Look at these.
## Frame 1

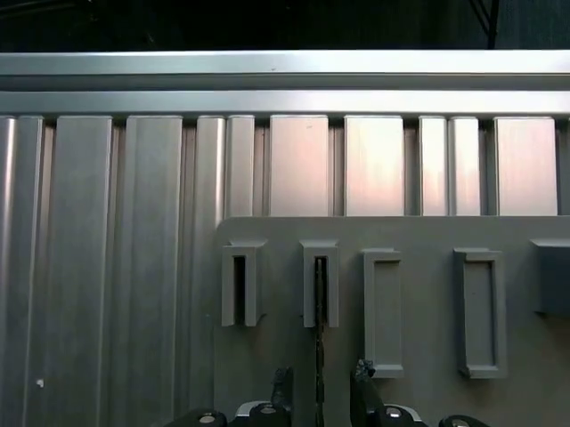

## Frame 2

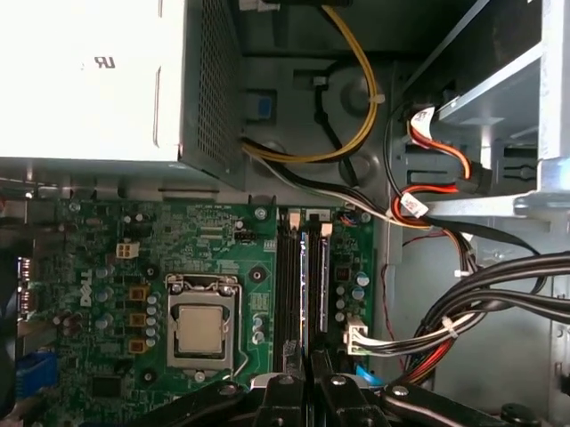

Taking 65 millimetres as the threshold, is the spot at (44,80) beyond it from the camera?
yep
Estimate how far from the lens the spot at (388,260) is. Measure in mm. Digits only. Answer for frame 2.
250
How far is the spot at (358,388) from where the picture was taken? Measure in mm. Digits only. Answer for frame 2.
102
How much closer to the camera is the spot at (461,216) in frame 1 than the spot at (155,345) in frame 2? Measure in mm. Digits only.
69
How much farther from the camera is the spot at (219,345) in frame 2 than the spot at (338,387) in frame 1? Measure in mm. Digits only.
66
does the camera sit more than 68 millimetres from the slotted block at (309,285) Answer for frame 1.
yep
